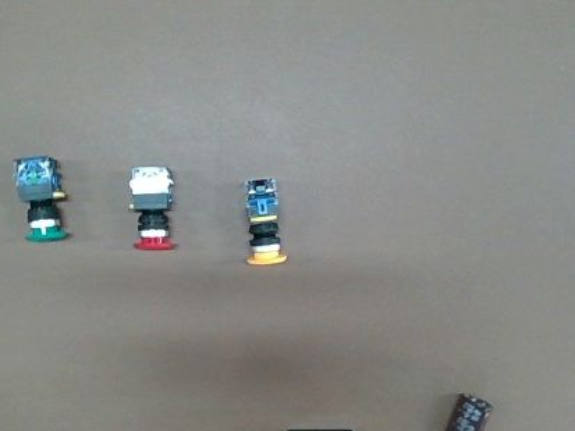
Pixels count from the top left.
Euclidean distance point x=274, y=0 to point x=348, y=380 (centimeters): 38.3
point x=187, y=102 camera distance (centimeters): 52.6
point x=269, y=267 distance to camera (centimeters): 54.1
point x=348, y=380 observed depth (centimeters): 55.4
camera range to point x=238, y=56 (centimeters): 52.8
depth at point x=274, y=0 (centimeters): 52.9
